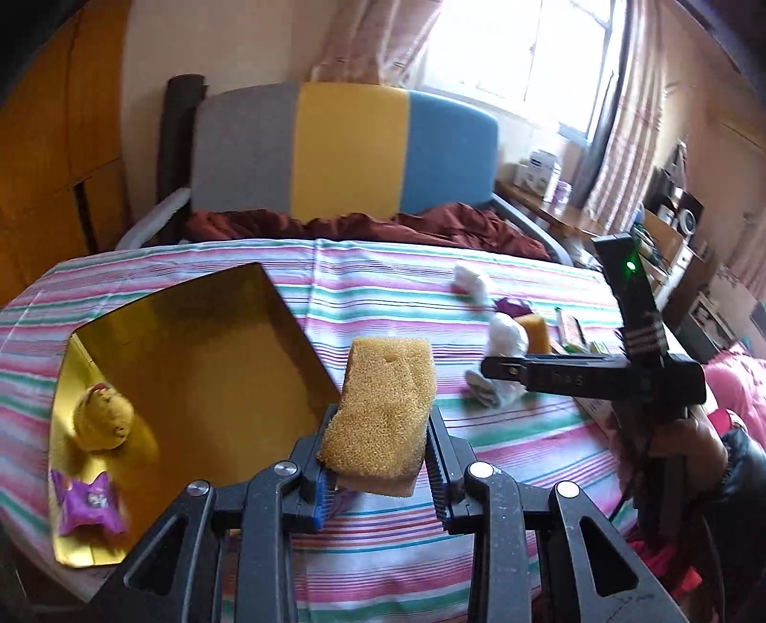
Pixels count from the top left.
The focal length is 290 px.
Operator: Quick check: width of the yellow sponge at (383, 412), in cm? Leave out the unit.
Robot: 3.2
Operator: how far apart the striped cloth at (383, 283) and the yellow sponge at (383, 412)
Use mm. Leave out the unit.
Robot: 338
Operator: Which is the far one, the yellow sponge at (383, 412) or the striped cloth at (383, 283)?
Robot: striped cloth
